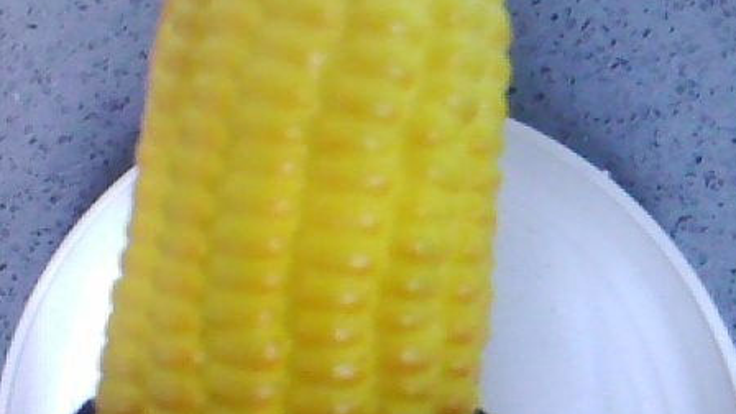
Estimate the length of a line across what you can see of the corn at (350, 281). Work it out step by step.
Real size ≈ 4.1 cm
Edge pixels: (124, 259), (490, 296)
Size in pixels = √((490 − 124)² + (296 − 259)²) = 368 px
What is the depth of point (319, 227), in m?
0.079
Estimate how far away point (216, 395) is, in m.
0.079
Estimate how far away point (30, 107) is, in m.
0.274
